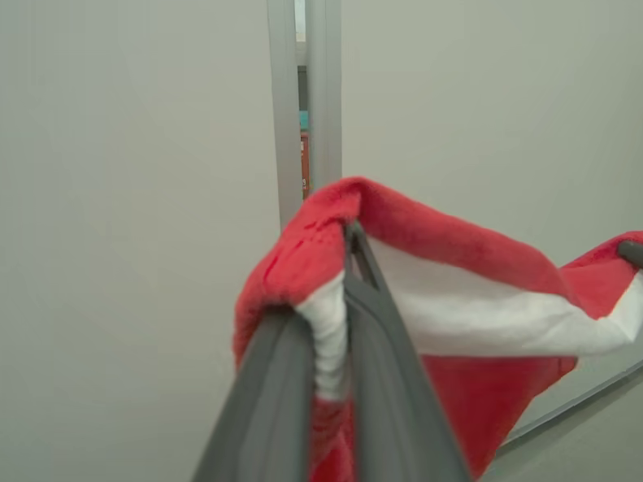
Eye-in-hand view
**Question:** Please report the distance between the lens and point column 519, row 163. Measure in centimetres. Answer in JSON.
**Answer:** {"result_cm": 59}

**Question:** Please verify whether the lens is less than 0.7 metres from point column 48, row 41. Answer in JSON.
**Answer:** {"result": true}

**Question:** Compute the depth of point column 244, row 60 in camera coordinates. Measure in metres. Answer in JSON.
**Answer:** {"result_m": 0.39}

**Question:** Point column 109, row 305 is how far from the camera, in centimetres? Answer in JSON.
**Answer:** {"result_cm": 40}

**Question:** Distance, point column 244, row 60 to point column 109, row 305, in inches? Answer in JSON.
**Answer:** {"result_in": 11}

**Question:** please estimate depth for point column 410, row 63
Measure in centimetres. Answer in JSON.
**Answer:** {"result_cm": 47}

